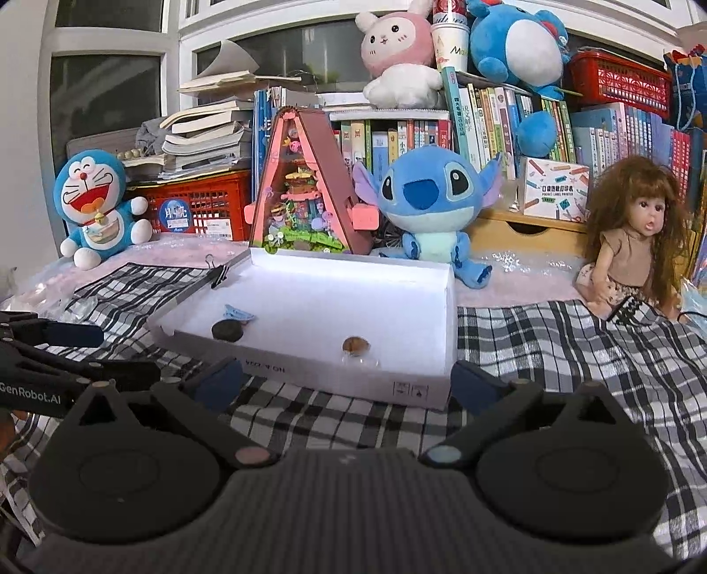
Prompt: closer one? the surface at 327,99 / the surface at 175,261
A. the surface at 175,261
B. the surface at 327,99
Response: A

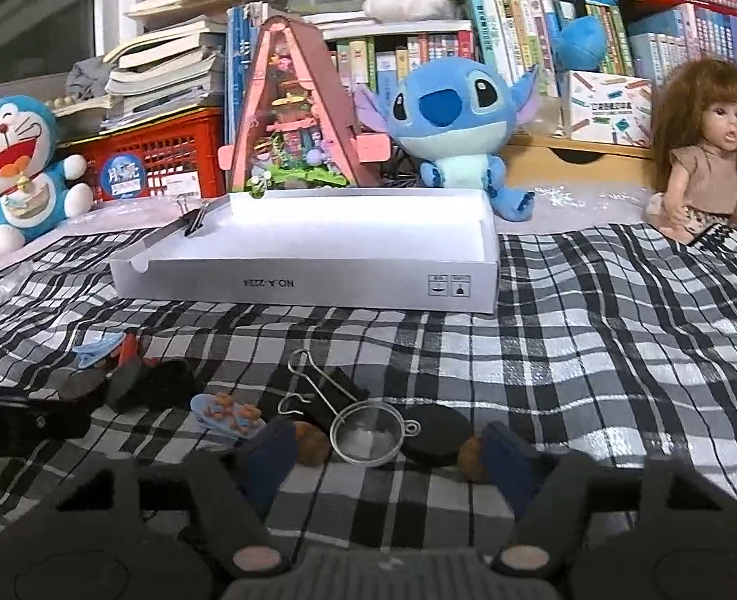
Prompt: closer one? the surface at 93,141 / the surface at 724,55
A. the surface at 724,55
B. the surface at 93,141
Response: A

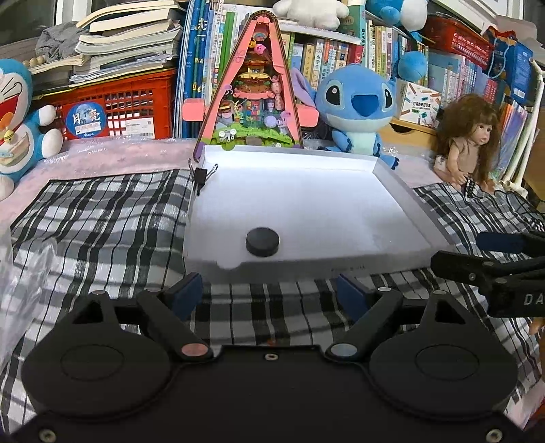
Prompt: closer one? the surface at 157,212 / the surface at 426,175
A. the surface at 157,212
B. the surface at 426,175
Response: A

